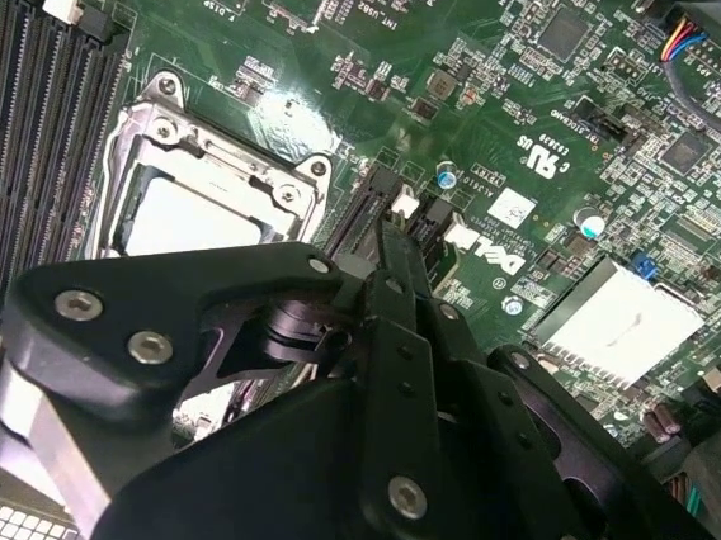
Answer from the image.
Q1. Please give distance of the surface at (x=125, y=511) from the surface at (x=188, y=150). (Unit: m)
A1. approx. 0.139 metres

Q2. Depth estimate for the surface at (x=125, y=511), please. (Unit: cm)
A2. approx. 5.2 centimetres

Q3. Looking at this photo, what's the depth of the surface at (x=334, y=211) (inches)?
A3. approx. 7.2 inches

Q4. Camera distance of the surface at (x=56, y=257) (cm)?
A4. approx. 19.9 centimetres

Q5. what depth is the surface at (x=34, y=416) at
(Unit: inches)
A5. approx. 2.7 inches

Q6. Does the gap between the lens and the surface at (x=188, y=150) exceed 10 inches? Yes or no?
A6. no

